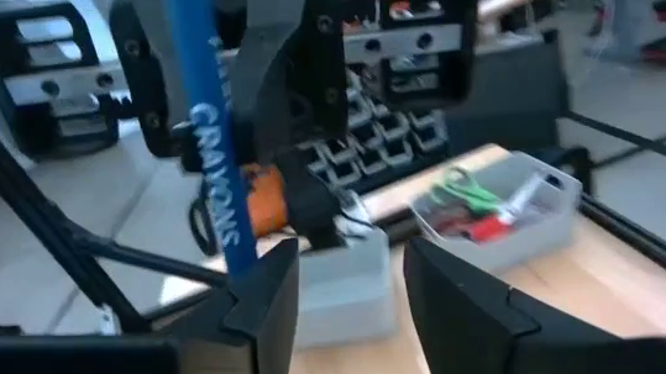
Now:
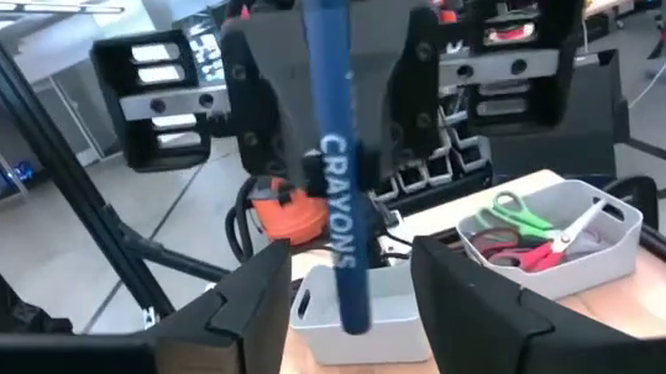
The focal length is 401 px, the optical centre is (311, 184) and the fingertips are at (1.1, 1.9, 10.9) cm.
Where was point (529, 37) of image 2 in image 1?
[437, 12]
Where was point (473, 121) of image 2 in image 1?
[389, 97]
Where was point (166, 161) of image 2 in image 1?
[67, 148]
